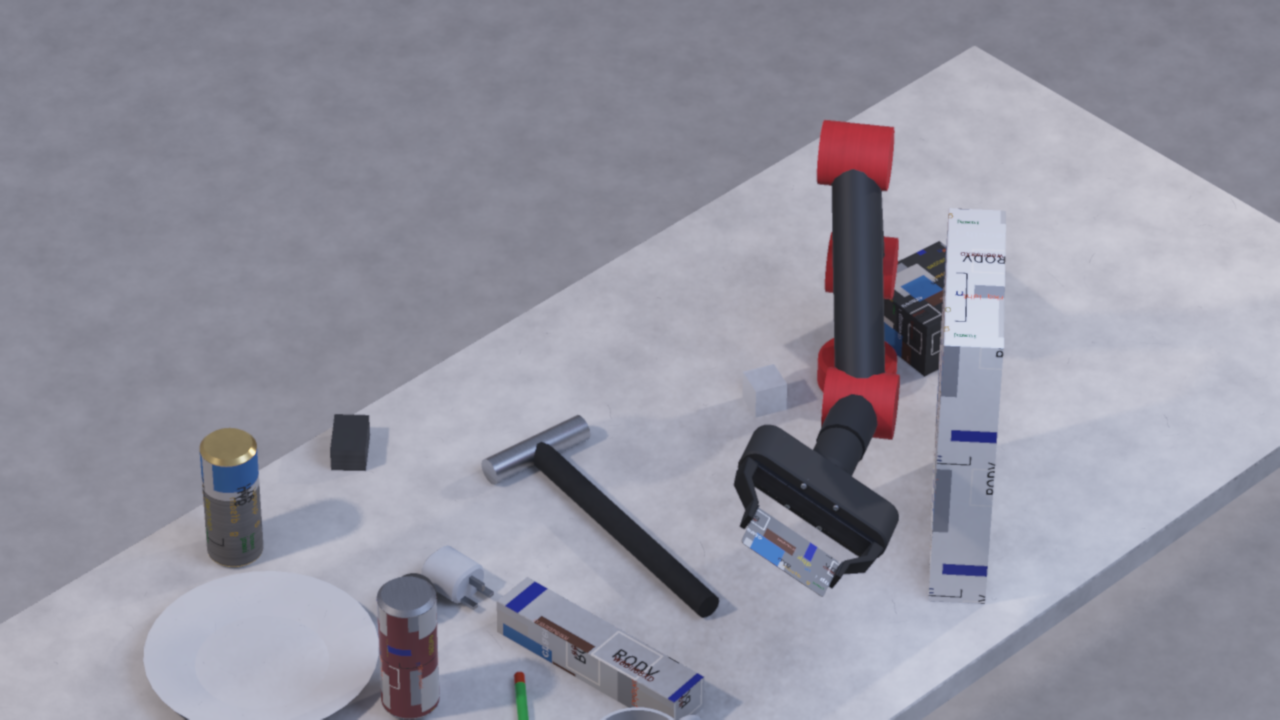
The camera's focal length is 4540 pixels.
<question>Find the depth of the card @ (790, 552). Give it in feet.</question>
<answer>13 feet.</answer>
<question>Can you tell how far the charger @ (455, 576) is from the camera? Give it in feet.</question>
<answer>14 feet.</answer>
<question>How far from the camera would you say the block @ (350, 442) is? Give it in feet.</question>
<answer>14 feet.</answer>
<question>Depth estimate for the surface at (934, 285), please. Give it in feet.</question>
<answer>15 feet.</answer>
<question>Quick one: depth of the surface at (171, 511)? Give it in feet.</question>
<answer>18 feet.</answer>
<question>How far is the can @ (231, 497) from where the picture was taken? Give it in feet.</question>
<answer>14 feet.</answer>
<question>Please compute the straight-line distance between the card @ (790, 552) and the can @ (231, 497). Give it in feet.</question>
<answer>2 feet.</answer>
